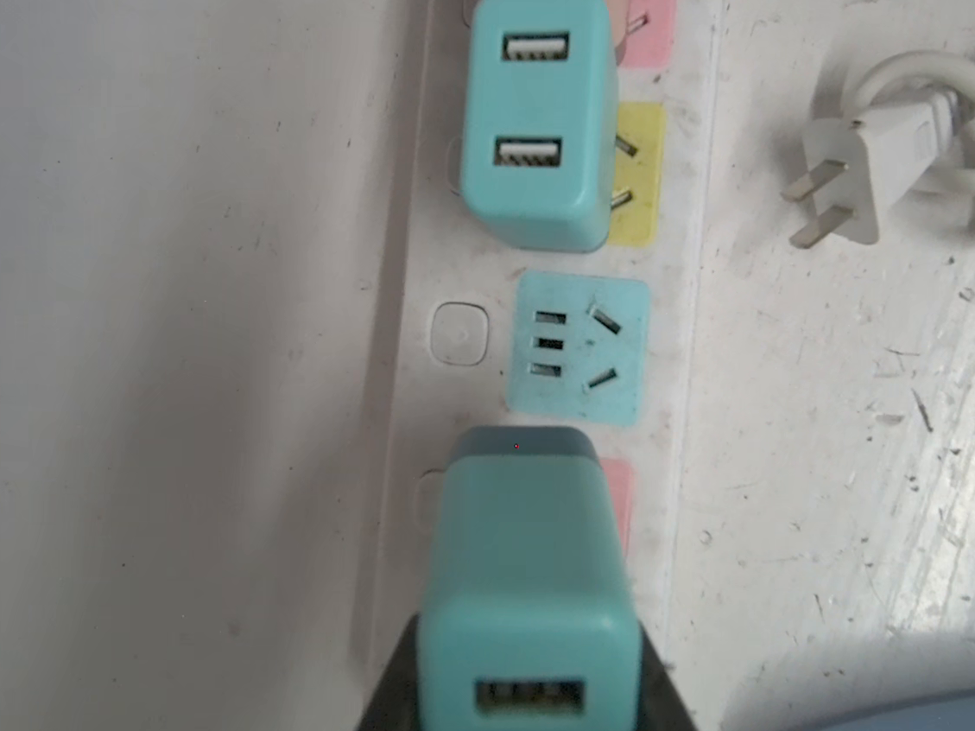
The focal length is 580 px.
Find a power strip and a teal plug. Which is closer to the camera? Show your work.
Power strip: pixel (465, 272), depth: about 15.4 cm
Teal plug: pixel (528, 632), depth: about 6.3 cm
Compare the depths: 6.3 < 15.4
Answer: teal plug
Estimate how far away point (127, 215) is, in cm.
21.3
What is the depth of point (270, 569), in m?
0.198
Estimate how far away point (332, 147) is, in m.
0.197
